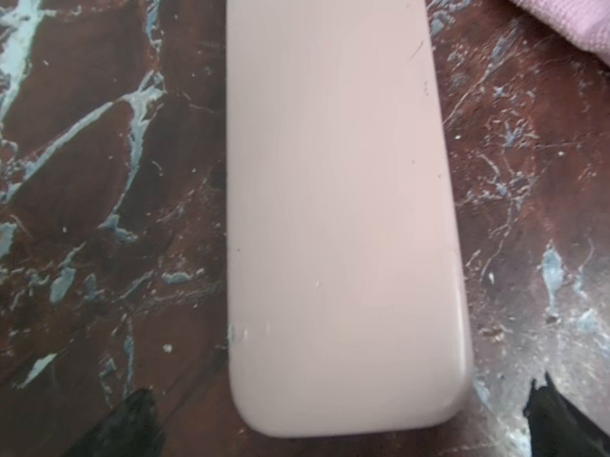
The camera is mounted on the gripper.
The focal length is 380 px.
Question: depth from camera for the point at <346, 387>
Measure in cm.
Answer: I'd say 10.6 centimeters.

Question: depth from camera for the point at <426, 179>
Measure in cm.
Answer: About 11.0 centimeters.

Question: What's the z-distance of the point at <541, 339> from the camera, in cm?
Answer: 12.7 centimeters or so.

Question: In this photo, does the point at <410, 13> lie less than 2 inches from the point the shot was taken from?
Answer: no

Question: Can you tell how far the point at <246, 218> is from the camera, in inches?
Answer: Maybe 4.6 inches.

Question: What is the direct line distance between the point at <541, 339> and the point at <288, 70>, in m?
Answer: That's roughly 0.120 meters.

